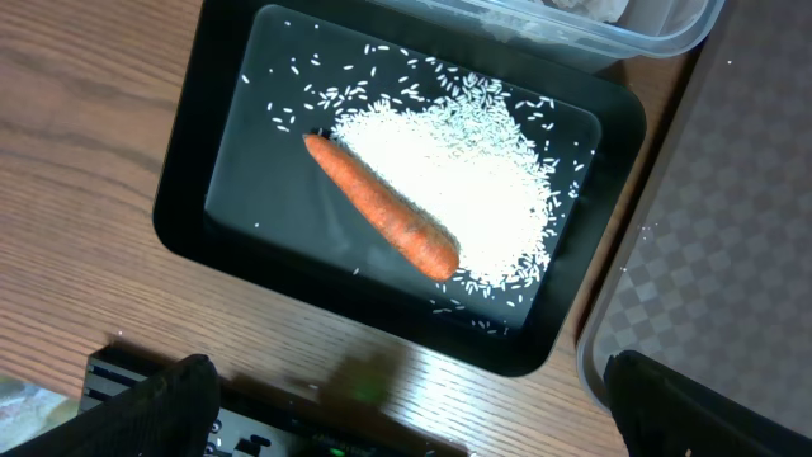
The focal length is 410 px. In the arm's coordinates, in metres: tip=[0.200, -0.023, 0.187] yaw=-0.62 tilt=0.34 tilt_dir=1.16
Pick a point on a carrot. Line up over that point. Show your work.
Carrot: at (421, 241)
Going straight down, the gripper lands at: (427, 248)
Gap right in the image ≈ -0.003 m
Gap up in the image ≈ 0.005 m
Image right, in the arm's axes = (cos(yaw), sin(yaw)) = (cos(-0.62), sin(-0.62)) = (0.814, -0.581)
Image up, in the arm's axes = (-sin(yaw), cos(yaw)) = (0.581, 0.814)
Move = gap right × image right + gap up × image up = -0.003 × (0.814, -0.581) + 0.005 × (0.581, 0.814) = (0.000, 0.006) m
Goal = tip + move = (0.200, -0.023) + (0.000, 0.006) = (0.200, -0.017) m
Distance to move = √(0.000² + 0.006²) = 0.006 m
Lined up before the move (within 0.02 m)? 0.006 < 0.02, so yes
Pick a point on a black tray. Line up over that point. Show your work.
Black tray: at (235, 207)
Going straight down, the gripper lands at: (427, 248)
Gap right in the image ≈ -0.142 m
Gap up in the image ≈ 0.023 m
Image right, in the arm's axes = (cos(yaw), sin(yaw)) = (cos(-0.62), sin(-0.62)) = (0.814, -0.581)
Image up, in the arm's axes = (-sin(yaw), cos(yaw)) = (0.581, 0.814)
Move = gap right × image right + gap up × image up = -0.142 × (0.814, -0.581) + 0.023 × (0.581, 0.814) = (-0.102, 0.101) m
Goal = tip + move = (0.200, -0.023) + (-0.102, 0.101) = (0.098, 0.078) m
Distance to move = √((-0.102)² + 0.101²) = 0.144 m
Lined up before the move (within 0.02 m)? 0.144 ≥ 0.02, so no
